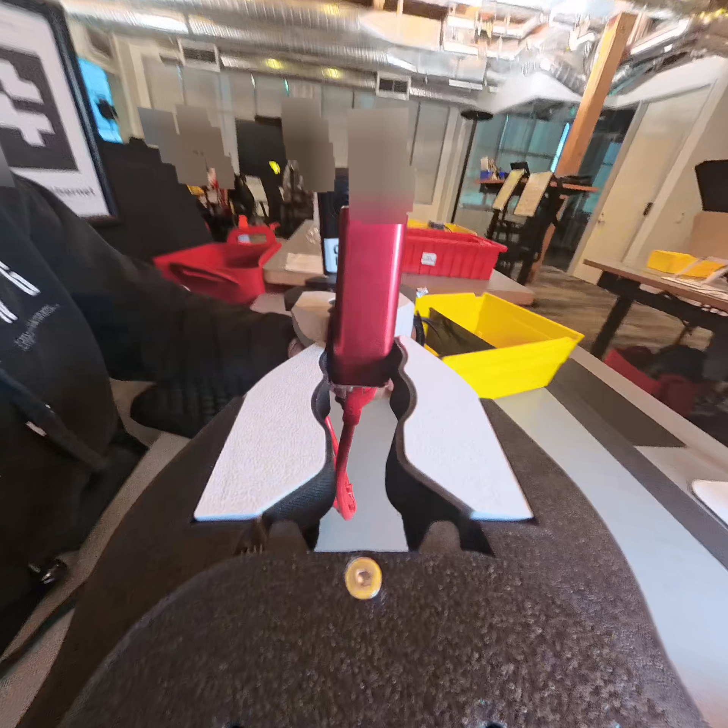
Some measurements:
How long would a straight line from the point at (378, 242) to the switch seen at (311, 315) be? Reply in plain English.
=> The Euclidean distance from the point at (378, 242) to the switch seen at (311, 315) measures 0.071m.
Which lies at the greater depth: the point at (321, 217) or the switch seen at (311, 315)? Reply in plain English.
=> Comparing the switch seen at (311, 315) and the point at (321, 217), the more distant object is the point at (321, 217).
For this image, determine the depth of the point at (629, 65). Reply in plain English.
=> Looking through the camera, the point at (629, 65) is about 3.474m away.
